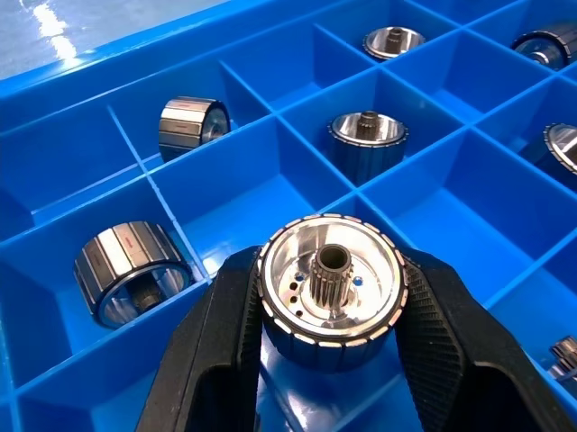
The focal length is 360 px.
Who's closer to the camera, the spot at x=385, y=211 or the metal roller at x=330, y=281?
the metal roller at x=330, y=281
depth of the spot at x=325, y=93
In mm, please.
approx. 152 mm
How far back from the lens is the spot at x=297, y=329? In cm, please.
approx. 7.5 cm
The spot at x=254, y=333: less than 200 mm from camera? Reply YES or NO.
YES
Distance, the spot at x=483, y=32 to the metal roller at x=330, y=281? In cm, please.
approx. 18.6 cm
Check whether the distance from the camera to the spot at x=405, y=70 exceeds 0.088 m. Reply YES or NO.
YES
